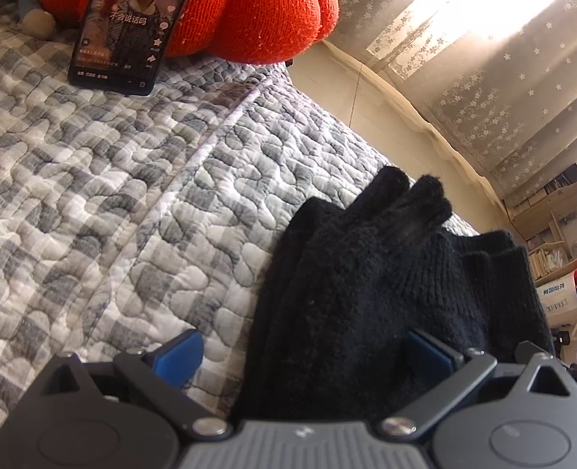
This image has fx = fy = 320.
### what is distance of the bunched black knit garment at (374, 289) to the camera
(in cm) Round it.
around 13 cm

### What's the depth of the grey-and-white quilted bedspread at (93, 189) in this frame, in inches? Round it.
around 6 in

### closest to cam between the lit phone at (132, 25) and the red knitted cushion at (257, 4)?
the lit phone

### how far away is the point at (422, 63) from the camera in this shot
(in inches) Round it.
around 62 in

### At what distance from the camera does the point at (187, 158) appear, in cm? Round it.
around 21 cm

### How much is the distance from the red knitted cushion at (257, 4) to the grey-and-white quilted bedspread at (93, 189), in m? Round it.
around 0.20 m

